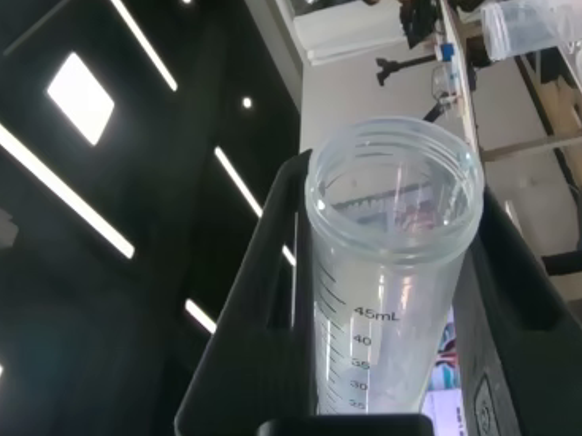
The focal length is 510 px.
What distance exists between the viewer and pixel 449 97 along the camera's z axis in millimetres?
2969

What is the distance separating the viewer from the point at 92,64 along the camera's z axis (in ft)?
14.324

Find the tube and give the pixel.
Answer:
(382, 321)

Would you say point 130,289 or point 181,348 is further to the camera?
point 181,348

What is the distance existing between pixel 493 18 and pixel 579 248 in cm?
315.5

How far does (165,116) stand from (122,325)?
192.3 centimetres

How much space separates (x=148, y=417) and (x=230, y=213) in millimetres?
2043

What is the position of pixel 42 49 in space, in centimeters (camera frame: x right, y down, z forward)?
(-190.9, -129.9, 403.0)

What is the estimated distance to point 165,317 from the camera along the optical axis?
456.5 cm

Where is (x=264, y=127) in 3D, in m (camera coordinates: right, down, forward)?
(-0.298, -1.044, 5.901)

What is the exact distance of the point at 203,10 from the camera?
543.4 centimetres

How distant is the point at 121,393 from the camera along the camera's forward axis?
413.6cm

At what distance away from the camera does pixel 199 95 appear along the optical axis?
5.217m

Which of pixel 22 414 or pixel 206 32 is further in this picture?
pixel 206 32

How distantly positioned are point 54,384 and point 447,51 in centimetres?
337.2

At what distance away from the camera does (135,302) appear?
4353mm

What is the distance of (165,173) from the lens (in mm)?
4776
